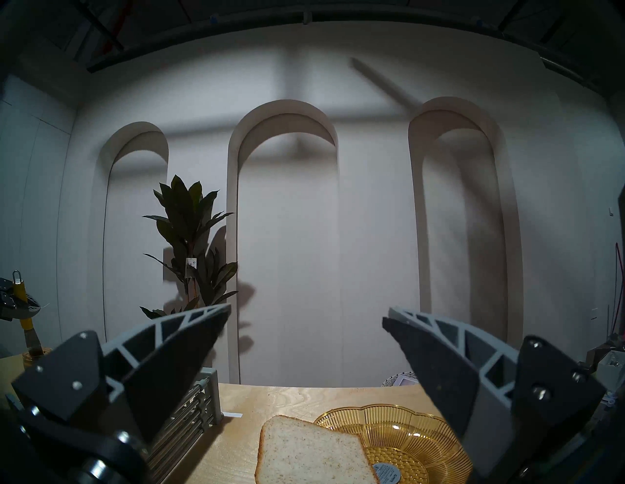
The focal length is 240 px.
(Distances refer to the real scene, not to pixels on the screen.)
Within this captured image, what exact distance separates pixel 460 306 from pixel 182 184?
205.5cm

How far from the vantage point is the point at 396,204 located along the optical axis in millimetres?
1566

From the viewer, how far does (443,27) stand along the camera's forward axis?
1665mm

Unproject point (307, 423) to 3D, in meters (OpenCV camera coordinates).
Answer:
(-0.003, 0.231, 0.280)

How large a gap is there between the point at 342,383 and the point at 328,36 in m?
2.718

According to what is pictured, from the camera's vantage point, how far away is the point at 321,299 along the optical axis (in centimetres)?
173.0

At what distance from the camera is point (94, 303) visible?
175.5 centimetres

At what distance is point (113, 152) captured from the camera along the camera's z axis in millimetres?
1906

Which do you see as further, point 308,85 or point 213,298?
point 308,85

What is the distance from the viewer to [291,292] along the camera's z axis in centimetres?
175.3

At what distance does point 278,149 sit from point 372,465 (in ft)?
6.316

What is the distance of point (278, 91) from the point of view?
1.695 meters

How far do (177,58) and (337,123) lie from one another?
159.5cm

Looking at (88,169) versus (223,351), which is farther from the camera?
(88,169)

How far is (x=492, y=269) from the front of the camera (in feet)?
5.427

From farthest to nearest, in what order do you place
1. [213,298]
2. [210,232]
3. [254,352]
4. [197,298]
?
[254,352], [210,232], [213,298], [197,298]

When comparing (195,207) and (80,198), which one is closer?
(195,207)

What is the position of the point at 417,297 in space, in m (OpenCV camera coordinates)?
(0.703, 0.357, 1.507)

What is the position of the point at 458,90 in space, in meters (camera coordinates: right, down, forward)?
(1.152, -1.172, 1.605)

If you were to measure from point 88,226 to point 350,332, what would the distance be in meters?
2.258

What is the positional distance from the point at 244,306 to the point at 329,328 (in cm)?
66.0

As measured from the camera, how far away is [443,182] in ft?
5.723

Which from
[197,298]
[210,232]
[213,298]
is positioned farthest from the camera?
[210,232]
